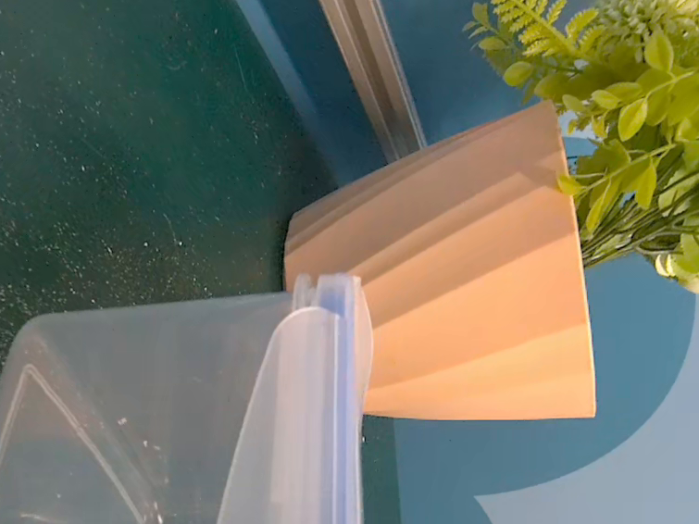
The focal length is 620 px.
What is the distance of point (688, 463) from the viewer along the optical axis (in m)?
0.629

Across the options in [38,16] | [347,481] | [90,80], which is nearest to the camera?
[347,481]

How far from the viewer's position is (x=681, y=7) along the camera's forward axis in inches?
15.56

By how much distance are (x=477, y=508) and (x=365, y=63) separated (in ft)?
1.425

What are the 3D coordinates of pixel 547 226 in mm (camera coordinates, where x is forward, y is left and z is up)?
(363, -102, 14)

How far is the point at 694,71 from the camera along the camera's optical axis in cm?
35.7

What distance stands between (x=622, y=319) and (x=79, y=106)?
2.004ft

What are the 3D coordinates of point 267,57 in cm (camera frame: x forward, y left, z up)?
(45.9, 6.2, 13.0)

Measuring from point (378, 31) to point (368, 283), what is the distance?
0.153 metres

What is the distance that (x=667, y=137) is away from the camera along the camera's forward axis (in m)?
0.371

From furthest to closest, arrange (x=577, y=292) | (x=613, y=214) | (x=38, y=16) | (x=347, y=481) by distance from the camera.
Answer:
(x=613, y=214), (x=577, y=292), (x=38, y=16), (x=347, y=481)

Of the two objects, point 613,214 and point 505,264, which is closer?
point 505,264

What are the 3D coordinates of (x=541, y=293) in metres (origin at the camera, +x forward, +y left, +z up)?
(0.363, -0.101, -0.020)

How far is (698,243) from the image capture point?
40.2cm

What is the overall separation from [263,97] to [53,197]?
243mm

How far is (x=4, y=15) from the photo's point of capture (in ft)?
0.691

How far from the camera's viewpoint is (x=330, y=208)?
1.429 ft

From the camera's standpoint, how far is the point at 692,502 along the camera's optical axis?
0.614 metres

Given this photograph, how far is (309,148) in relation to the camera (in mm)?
519

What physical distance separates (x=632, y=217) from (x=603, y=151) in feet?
0.143

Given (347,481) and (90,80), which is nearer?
(347,481)

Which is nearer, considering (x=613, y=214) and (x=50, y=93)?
(x=50, y=93)

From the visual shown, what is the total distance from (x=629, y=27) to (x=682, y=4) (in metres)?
0.029
